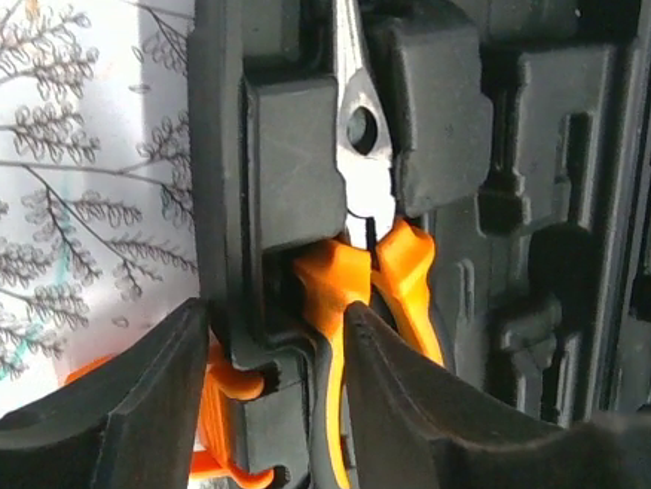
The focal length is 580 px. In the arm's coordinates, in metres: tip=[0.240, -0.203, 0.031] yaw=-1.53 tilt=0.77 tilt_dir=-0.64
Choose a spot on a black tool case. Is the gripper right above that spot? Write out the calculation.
Black tool case: pixel (562, 34)
Where the gripper would land: (272, 311)
Error right in the image ≈ 0.111 m
Error up in the image ≈ 0.071 m
Image right, in the arm's axes = (cos(yaw), sin(yaw)) = (cos(-1.53), sin(-1.53)) = (0.041, -0.999)
Image up, in the arm's axes = (-sin(yaw), cos(yaw)) = (0.999, 0.041)
Move = error right * image right + error up * image up = 0.111 * (0.041, -0.999) + 0.071 * (0.999, 0.041) = (0.075, -0.108) m
Goal = tip + move = (0.240, -0.203) + (0.075, -0.108) = (0.315, -0.311) m
Distance to move = sqrt(0.075^2 + (-0.108)^2) = 0.131 m
Lined up (within 0.02 m)? 0.131 >= 0.02, so no
